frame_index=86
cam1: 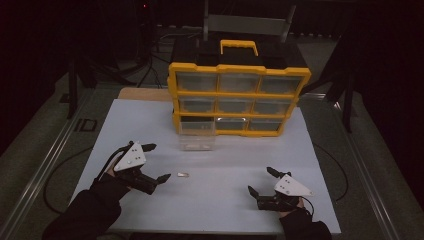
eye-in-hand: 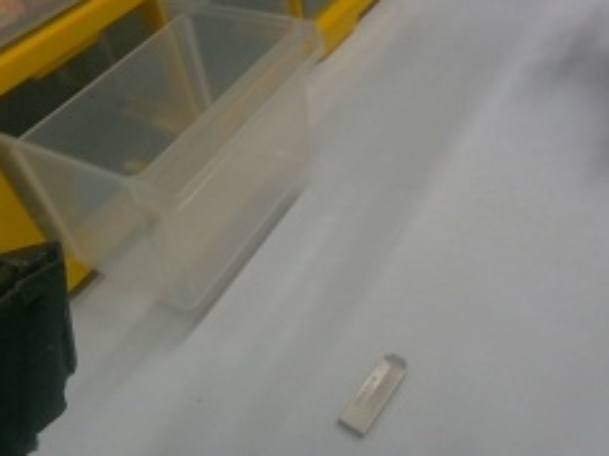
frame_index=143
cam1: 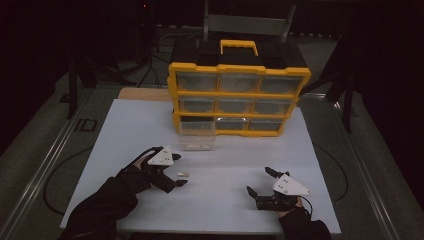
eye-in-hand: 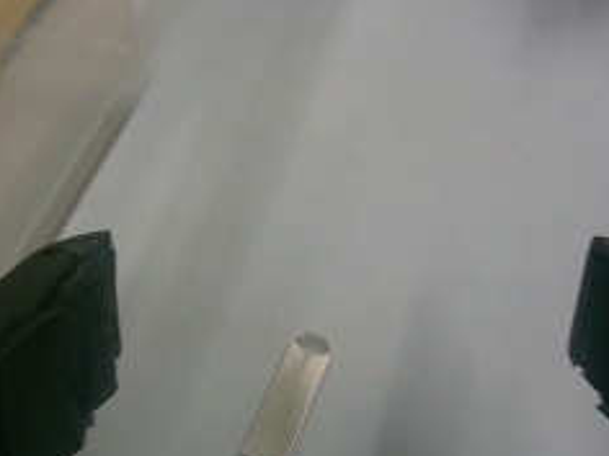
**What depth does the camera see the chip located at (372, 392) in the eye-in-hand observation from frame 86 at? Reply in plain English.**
The z-distance from the camera to the chip located at (372, 392) in the eye-in-hand observation from frame 86 is 0.231 metres.

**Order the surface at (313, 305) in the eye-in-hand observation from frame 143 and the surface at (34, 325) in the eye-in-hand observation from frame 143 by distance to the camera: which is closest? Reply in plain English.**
Looking at the surface at (313, 305) in the eye-in-hand observation from frame 143 and the surface at (34, 325) in the eye-in-hand observation from frame 143, what sits nearer the lens is the surface at (34, 325) in the eye-in-hand observation from frame 143.

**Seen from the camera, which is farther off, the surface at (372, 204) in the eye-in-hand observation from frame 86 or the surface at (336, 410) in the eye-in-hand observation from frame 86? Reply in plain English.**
For the surface at (372, 204) in the eye-in-hand observation from frame 86 versus the surface at (336, 410) in the eye-in-hand observation from frame 86, the deeper object is the surface at (372, 204) in the eye-in-hand observation from frame 86.

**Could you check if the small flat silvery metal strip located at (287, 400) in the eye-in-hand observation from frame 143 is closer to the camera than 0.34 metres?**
Yes.

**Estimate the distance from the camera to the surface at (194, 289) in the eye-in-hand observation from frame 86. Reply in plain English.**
The surface at (194, 289) in the eye-in-hand observation from frame 86 is at a depth of 0.242 metres.

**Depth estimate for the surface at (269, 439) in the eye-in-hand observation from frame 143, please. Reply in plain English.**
The estimated depth of the surface at (269, 439) in the eye-in-hand observation from frame 143 from the camera is 0.148 metres.

